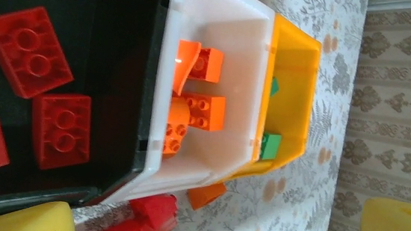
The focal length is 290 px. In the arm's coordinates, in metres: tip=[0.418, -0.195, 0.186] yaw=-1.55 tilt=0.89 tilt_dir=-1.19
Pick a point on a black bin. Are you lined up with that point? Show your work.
Black bin: pixel (125, 35)
Going straight down, the gripper lands at: (46, 137)
Offset right in the picture: about 0.044 m
Offset up in the picture: about 0.065 m
Picture right, in the arm's axes = (cos(yaw), sin(yaw)) = (cos(-1.55), sin(-1.55)) = (0.021, -1.000)
Picture up, in the arm's axes = (-sin(yaw), cos(yaw)) = (1.000, 0.021)
Move = offset right * picture right + offset up * picture up = 0.044 * (0.021, -1.000) + 0.065 * (1.000, 0.021) = (0.066, -0.043) m
New position = tip + move = (0.418, -0.195) + (0.066, -0.043) = (0.484, -0.238) m
Length of the move = sqrt(0.066^2 + (-0.043)^2) = 0.079 m
Lined up (within 0.02 m)? 0.079 >= 0.02, so no
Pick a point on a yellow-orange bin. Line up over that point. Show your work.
Yellow-orange bin: pixel (294, 76)
Going straight down, the gripper lands at: (46, 137)
Offset right in the picture: about 0.281 m
Offset up in the picture: about 0.023 m
Picture right, in the arm's axes = (cos(yaw), sin(yaw)) = (cos(-1.55), sin(-1.55)) = (0.021, -1.000)
Picture up, in the arm's axes = (-sin(yaw), cos(yaw)) = (1.000, 0.021)
Move = offset right * picture right + offset up * picture up = 0.281 * (0.021, -1.000) + 0.023 * (1.000, 0.021) = (0.029, -0.281) m
New position = tip + move = (0.418, -0.195) + (0.029, -0.281) = (0.447, -0.476) m
Length of the move = sqrt(0.029^2 + (-0.281)^2) = 0.282 m
Lined up before the move (within 0.02 m)? 0.282 >= 0.02, so no
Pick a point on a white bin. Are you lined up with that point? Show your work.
White bin: pixel (216, 10)
Going straight down, the gripper lands at: (46, 137)
Offset right in the picture: about 0.139 m
Offset up in the picture: about 0.090 m
Picture right, in the arm's axes = (cos(yaw), sin(yaw)) = (cos(-1.55), sin(-1.55)) = (0.021, -1.000)
Picture up, in the arm's axes = (-sin(yaw), cos(yaw)) = (1.000, 0.021)
Move = offset right * picture right + offset up * picture up = 0.139 * (0.021, -1.000) + 0.090 * (1.000, 0.021) = (0.093, -0.137) m
New position = tip + move = (0.418, -0.195) + (0.093, -0.137) = (0.511, -0.332) m
Length of the move = sqrt(0.093^2 + (-0.137)^2) = 0.166 m
Lined up (within 0.02 m)? 0.166 >= 0.02, so no
